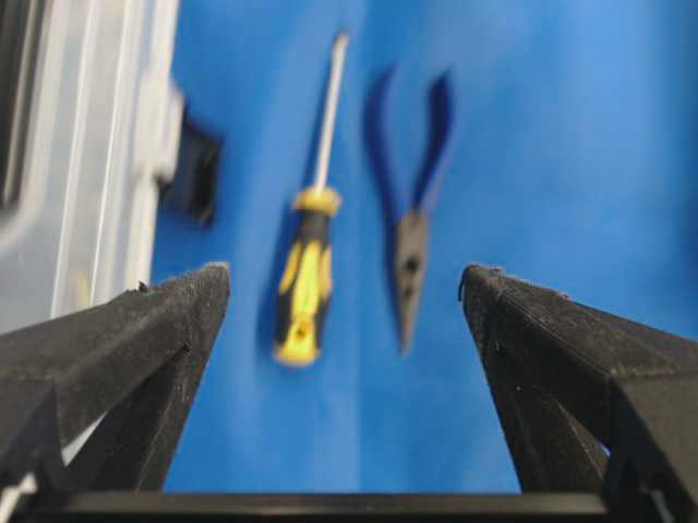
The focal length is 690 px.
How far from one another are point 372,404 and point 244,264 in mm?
105

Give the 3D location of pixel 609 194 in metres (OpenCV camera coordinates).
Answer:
(0.167, -0.039, 0.426)

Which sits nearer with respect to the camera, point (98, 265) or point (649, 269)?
point (98, 265)

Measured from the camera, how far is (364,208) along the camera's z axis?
0.399 m

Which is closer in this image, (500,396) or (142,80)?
(500,396)

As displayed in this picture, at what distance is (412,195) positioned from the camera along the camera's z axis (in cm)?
40.1

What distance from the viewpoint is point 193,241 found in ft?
1.241

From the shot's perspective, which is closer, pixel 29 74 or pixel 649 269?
pixel 29 74

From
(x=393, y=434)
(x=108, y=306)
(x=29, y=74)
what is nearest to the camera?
(x=108, y=306)

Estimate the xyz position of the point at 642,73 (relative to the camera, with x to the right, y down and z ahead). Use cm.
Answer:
(19.5, -11.7, 44.1)

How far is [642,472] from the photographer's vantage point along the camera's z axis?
0.088 m

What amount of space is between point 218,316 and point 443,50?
12.12 inches

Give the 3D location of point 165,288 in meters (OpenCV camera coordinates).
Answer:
(-0.034, 0.006, 0.139)

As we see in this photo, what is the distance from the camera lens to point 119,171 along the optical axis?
243 mm

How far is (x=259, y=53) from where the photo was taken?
0.399m

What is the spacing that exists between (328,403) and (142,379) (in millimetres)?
272

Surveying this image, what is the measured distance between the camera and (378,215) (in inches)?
15.77

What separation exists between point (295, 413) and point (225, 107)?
0.175 meters

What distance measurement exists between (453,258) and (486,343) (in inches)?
10.19

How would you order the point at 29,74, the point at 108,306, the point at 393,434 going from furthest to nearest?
the point at 393,434 > the point at 29,74 > the point at 108,306

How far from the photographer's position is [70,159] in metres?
0.236

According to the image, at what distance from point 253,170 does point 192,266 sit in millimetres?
64

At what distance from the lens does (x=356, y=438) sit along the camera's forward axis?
0.381 metres
